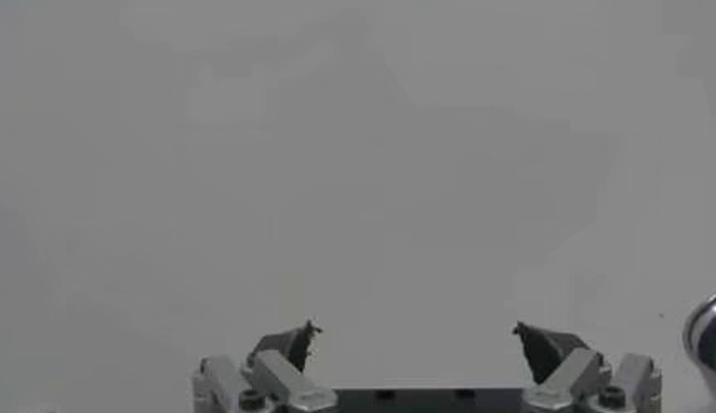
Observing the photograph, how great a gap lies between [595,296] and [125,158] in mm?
595

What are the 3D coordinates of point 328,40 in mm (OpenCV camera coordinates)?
(-33, -193, 639)

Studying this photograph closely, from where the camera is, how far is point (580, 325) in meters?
0.665

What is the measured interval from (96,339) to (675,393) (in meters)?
0.724

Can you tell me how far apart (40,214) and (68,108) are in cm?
13.2

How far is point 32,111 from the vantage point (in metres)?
0.662

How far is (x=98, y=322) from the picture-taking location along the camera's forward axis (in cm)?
68.3

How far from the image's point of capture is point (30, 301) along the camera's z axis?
0.684 metres

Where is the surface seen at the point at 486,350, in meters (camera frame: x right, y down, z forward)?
(0.161, 0.179, 0.671)

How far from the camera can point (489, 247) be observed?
656 mm

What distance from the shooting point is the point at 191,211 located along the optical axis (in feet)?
2.182

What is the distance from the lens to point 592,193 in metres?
0.644

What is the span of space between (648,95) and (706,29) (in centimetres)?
10.2

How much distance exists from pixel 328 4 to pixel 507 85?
0.229 m

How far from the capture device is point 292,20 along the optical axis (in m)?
0.638

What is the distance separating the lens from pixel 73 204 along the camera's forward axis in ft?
2.200

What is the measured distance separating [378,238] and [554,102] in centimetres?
26.4

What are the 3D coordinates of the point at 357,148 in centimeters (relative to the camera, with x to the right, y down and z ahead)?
(0.0, -6.9, 65.0)
